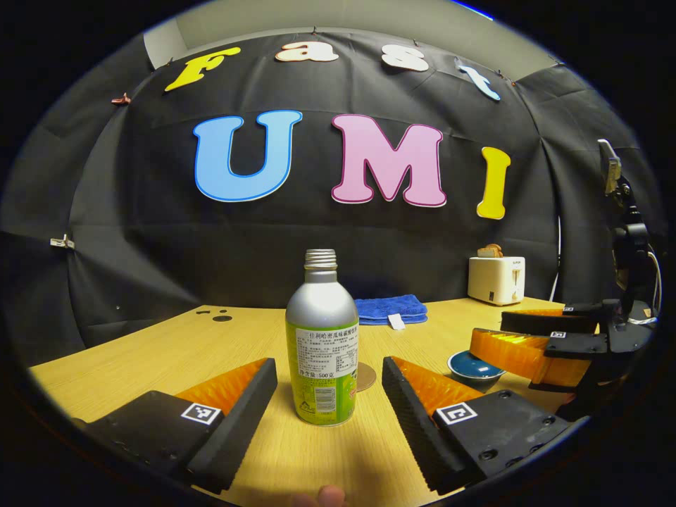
true distance point column 228, row 194 to the table near column 161, row 352 (mm): 444
point column 463, row 212 z distance from camera (mm): 651
distance camera to point column 313, row 185 (mm): 549
